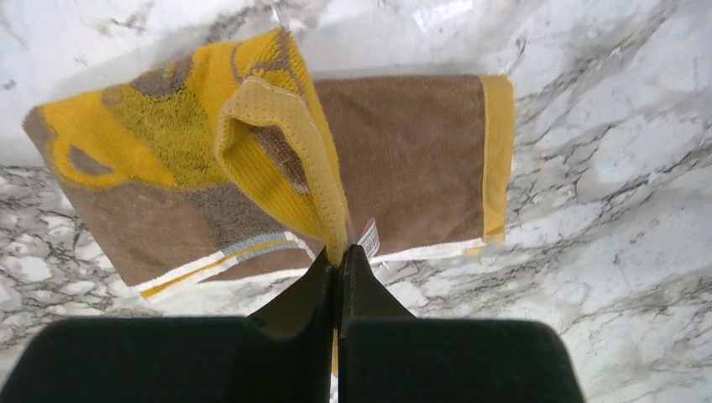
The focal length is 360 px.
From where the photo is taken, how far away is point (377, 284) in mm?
98

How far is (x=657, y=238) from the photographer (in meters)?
0.263

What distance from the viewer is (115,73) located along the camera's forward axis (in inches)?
8.09

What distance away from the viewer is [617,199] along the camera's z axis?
249mm

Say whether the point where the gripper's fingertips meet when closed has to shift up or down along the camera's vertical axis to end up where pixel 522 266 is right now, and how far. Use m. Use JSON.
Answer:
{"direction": "down", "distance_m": 0.026}

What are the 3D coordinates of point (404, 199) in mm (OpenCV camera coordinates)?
(29, -4, 232)

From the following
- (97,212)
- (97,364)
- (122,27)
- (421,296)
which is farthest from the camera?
(421,296)

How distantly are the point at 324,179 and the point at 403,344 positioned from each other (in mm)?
103

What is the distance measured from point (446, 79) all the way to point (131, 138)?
0.180 metres

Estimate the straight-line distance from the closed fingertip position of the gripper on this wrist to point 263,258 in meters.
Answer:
0.115

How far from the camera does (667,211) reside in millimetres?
254

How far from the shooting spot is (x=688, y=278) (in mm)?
279

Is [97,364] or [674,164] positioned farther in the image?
[674,164]

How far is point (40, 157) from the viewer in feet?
0.737

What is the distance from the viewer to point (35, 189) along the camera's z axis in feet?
0.763

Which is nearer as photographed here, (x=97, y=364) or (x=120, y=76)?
(x=97, y=364)

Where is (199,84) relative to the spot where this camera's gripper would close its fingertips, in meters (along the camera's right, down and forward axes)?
(-0.073, -0.080, 0.033)

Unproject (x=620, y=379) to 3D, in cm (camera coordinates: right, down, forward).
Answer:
(23.5, 15.6, 32.4)

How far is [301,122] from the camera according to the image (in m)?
0.129

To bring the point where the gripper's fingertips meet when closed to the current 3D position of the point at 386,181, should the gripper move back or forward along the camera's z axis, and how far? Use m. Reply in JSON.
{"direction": "forward", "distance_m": 0.079}

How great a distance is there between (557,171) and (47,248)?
1.156 ft

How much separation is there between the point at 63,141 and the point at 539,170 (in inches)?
11.32

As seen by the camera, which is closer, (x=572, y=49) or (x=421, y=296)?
(x=572, y=49)

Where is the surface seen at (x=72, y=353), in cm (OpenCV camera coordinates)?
(-2.5, 1.3, 3.1)

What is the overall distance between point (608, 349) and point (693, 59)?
23.1cm

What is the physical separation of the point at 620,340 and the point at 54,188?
0.443 m

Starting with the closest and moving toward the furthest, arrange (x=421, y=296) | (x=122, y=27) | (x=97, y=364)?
(x=97, y=364)
(x=122, y=27)
(x=421, y=296)
